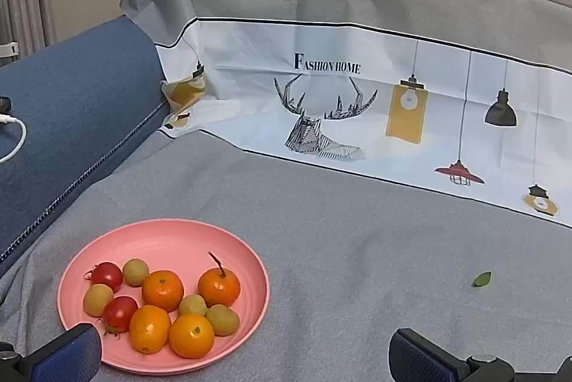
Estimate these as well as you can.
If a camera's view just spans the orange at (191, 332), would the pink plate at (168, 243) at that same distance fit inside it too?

no

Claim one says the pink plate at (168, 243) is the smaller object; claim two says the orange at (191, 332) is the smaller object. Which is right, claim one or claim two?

claim two

